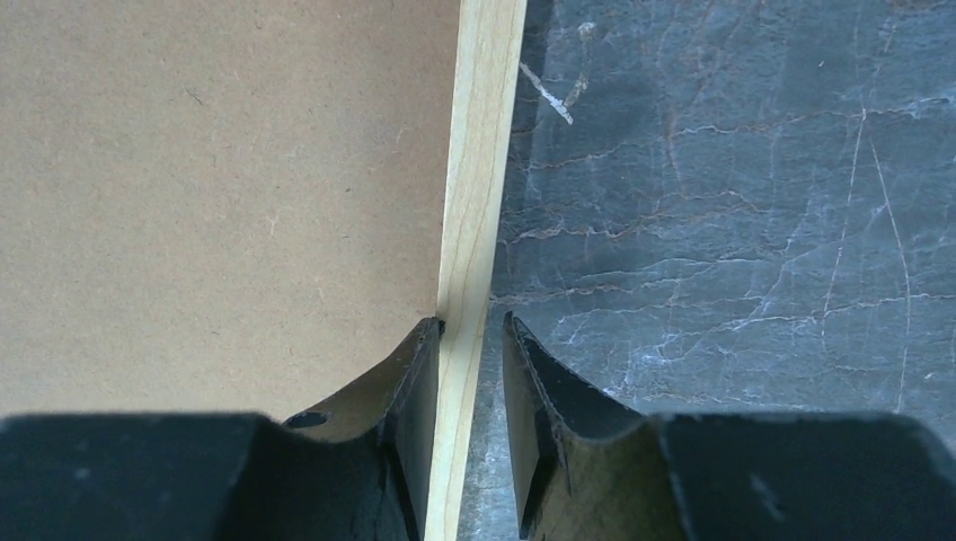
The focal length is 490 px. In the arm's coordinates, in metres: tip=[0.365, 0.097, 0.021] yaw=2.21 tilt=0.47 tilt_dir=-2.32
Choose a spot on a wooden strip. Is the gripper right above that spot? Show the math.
Wooden strip: pixel (469, 269)
Going straight down, the gripper lands at: (470, 325)
Gap right in the image: about -0.001 m
Gap up in the image: about 0.019 m
Image right, in the arm's axes = (cos(yaw), sin(yaw)) = (cos(2.21), sin(2.21)) = (-0.597, 0.803)
Image up, in the arm's axes = (-sin(yaw), cos(yaw)) = (-0.803, -0.597)
Move = gap right * image right + gap up * image up = -0.001 * (-0.597, 0.803) + 0.019 * (-0.803, -0.597) = (-0.015, -0.012) m
Target = tip + move = (0.365, 0.097) + (-0.015, -0.012) = (0.350, 0.085) m
Distance to move = sqrt((-0.015)^2 + (-0.012)^2) = 0.019 m
Lined up (within 0.02 m)? 0.019 < 0.02, so yes
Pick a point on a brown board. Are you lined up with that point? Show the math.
Brown board: pixel (223, 129)
Going straight down, the gripper lands at: (470, 325)
Gap right in the image: about -0.071 m
Gap up in the image: about 0.058 m
Image right, in the arm's axes = (cos(yaw), sin(yaw)) = (cos(2.21), sin(2.21)) = (-0.597, 0.803)
Image up, in the arm's axes = (-sin(yaw), cos(yaw)) = (-0.803, -0.597)
Move = gap right * image right + gap up * image up = -0.071 * (-0.597, 0.803) + 0.058 * (-0.803, -0.597) = (-0.004, -0.092) m
Target = tip + move = (0.365, 0.097) + (-0.004, -0.092) = (0.361, 0.005) m
Distance to move = sqrt((-0.004)^2 + (-0.092)^2) = 0.092 m
Lined up (within 0.02 m)? 0.092 >= 0.02, so no
